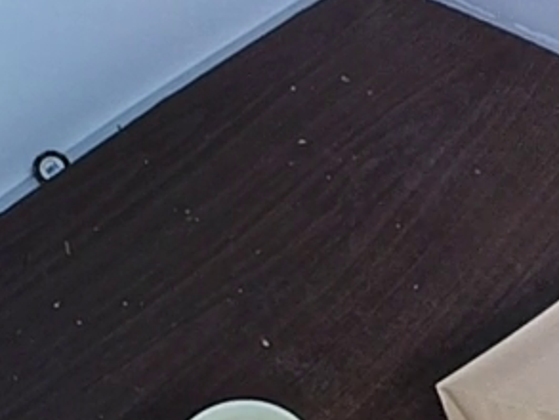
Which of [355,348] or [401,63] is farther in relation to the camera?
[401,63]

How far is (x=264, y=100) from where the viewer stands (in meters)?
0.675

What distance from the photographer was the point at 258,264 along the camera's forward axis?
1.748 ft

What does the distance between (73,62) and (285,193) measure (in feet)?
0.829

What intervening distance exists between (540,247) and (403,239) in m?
0.124

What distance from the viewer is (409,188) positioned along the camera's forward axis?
0.582 m

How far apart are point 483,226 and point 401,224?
74 mm

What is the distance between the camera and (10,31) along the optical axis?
0.539 meters

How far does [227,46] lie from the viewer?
763mm

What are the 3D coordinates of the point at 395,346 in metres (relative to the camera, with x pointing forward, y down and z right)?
(0.475, 0.102, 0.089)

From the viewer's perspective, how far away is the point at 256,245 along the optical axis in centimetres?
54.6

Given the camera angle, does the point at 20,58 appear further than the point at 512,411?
Yes

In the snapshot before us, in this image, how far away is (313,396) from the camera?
17.74 inches

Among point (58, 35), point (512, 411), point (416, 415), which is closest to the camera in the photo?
point (512, 411)

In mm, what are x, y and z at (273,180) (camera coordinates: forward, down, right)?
(595, -27, -5)

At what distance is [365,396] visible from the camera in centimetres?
44.9

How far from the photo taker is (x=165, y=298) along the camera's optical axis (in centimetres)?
51.2

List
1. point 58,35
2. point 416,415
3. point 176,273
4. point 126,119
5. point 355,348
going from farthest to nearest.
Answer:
point 126,119, point 58,35, point 176,273, point 355,348, point 416,415

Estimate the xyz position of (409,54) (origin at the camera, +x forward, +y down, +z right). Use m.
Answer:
(0.721, -0.178, 0.152)

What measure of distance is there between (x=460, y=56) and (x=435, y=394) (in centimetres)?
42.2

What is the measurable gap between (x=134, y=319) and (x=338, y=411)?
17.8cm

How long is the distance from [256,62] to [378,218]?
10.48 inches

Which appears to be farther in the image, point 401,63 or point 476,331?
point 401,63
